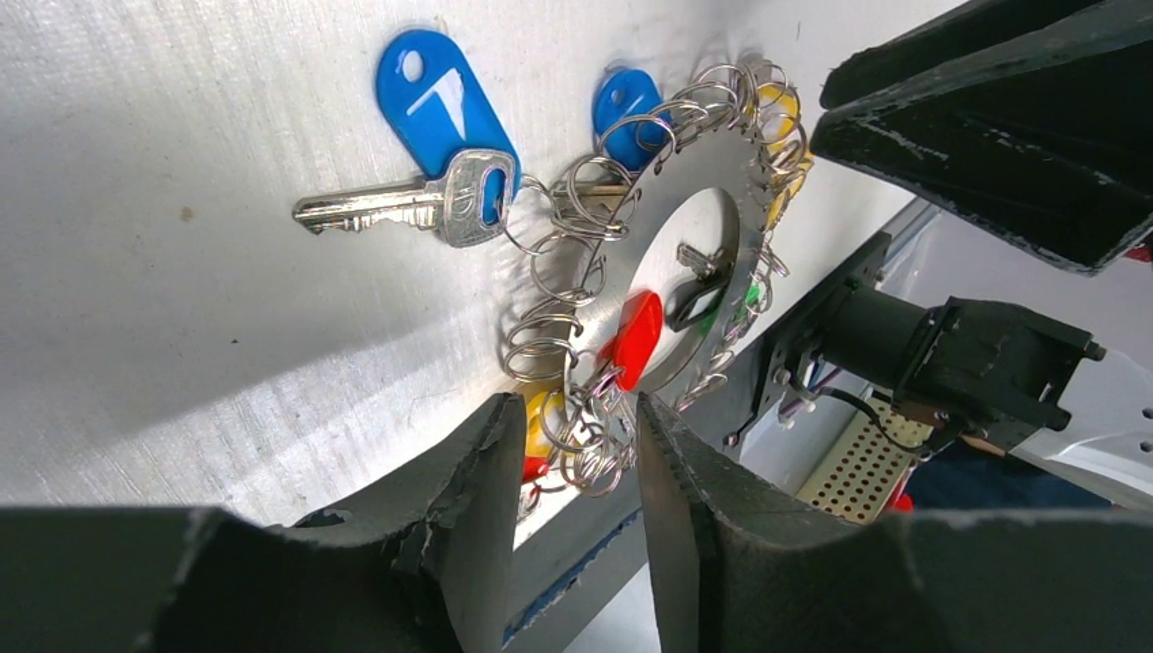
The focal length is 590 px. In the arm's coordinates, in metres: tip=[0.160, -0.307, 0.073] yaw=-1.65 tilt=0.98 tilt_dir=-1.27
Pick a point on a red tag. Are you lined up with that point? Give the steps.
Red tag: at (638, 336)
Going straight down, the gripper lands at: (454, 346)
Offset right in the picture ≈ 0.068 m
Offset up in the picture ≈ -0.023 m
Picture right, in the arm's axes = (cos(yaw), sin(yaw)) = (cos(-1.65), sin(-1.65)) = (-0.079, -0.997)
Picture up, in the arm's axes = (-sin(yaw), cos(yaw)) = (0.997, -0.079)
Move = offset right · picture right + offset up · picture up = 0.068 · (-0.079, -0.997) + (-0.023) · (0.997, -0.079) = (-0.028, -0.066) m
New position = tip + move = (0.160, -0.307) + (-0.028, -0.066) = (0.132, -0.373) m
Length of the move = √((-0.028)² + (-0.066)²) = 0.072 m
Lined up (within 0.02 m)? 0.072 ≥ 0.02, so no
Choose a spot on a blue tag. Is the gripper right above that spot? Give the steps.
Blue tag: at (438, 112)
Going straight down, the gripper lands at: (454, 346)
Offset right in the picture ≈ 0.000 m
Offset up in the picture ≈ 0.066 m
Picture right, in the arm's axes = (cos(yaw), sin(yaw)) = (cos(-1.65), sin(-1.65)) = (-0.079, -0.997)
Picture up, in the arm's axes = (-sin(yaw), cos(yaw)) = (0.997, -0.079)
Move = offset right · picture right + offset up · picture up = 0.000 · (-0.079, -0.997) + 0.066 · (0.997, -0.079) = (0.066, -0.005) m
New position = tip + move = (0.160, -0.307) + (0.066, -0.005) = (0.226, -0.312) m
Length of the move = √(0.066² + (-0.005)²) = 0.066 m
Lined up (within 0.02 m)? 0.066 ≥ 0.02, so no
